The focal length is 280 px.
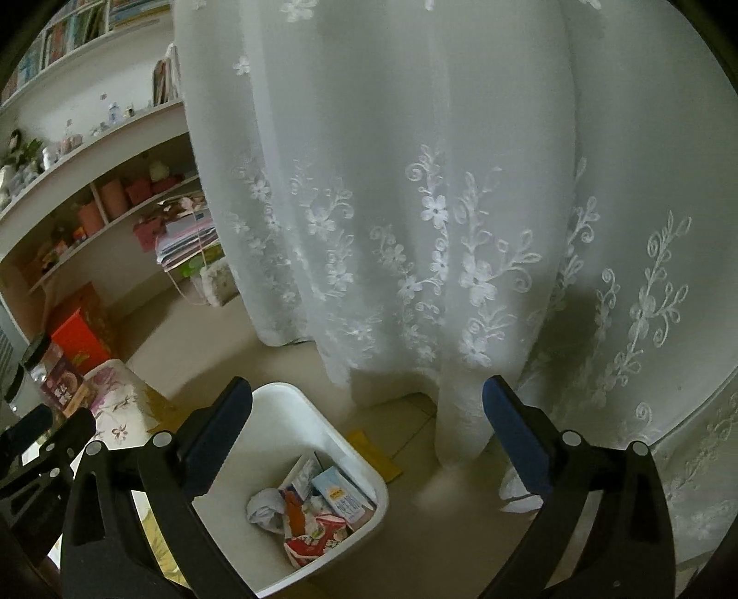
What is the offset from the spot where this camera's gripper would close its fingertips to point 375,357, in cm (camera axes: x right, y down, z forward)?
(0.8, 5.3, 31.0)

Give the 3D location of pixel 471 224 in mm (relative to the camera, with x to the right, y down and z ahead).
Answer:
(67, -50, 174)

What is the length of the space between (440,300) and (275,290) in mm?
386

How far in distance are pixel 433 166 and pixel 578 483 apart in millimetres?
293

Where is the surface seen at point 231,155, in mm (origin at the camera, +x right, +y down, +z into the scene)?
(-246, -259, 416)

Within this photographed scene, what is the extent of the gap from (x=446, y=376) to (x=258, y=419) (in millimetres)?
252

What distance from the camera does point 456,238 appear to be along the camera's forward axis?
0.202m

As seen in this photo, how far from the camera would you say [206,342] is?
80.2 cm

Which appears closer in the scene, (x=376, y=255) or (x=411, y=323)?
(x=376, y=255)

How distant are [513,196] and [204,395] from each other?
0.798 m

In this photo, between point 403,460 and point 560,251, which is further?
point 403,460

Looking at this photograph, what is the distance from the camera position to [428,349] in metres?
0.455

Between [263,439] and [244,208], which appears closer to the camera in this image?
[263,439]

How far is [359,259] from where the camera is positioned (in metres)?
0.331

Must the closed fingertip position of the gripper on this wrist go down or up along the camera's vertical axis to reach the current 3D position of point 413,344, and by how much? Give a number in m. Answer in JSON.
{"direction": "down", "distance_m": 0.035}

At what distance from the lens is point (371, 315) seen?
0.388 meters

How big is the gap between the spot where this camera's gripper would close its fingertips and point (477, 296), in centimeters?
11.1

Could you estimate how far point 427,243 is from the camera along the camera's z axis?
336 millimetres

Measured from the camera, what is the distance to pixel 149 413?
0.333m

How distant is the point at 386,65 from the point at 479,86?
13.1 cm

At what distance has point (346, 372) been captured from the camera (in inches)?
19.73

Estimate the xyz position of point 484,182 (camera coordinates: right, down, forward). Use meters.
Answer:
(0.067, -0.070, 0.147)

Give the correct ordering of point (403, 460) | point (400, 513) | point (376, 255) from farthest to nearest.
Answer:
point (403, 460) > point (400, 513) > point (376, 255)

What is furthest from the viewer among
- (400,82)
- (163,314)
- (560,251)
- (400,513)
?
(163,314)

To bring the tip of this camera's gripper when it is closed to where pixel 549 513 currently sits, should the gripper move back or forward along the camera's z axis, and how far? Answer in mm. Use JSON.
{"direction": "back", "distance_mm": 89}

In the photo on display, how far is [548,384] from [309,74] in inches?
17.86

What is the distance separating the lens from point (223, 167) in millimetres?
427
